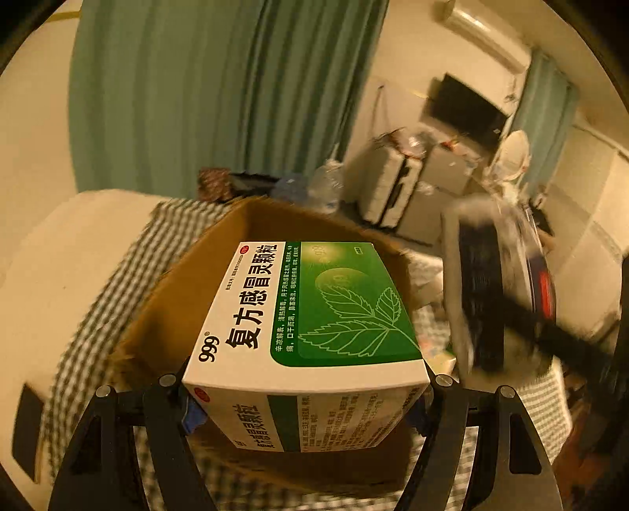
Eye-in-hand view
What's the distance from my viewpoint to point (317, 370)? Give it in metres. 0.075
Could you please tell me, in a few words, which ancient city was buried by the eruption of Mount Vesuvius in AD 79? Pompeii
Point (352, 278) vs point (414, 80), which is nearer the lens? point (352, 278)
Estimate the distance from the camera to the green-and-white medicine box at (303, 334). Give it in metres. 0.090
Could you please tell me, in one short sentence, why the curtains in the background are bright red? The curtains are actually a green-teal colour, not bright red.
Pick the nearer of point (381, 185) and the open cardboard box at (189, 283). open cardboard box at (189, 283)
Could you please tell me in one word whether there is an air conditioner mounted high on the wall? Yes
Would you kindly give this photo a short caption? Gripper holding a medicine box
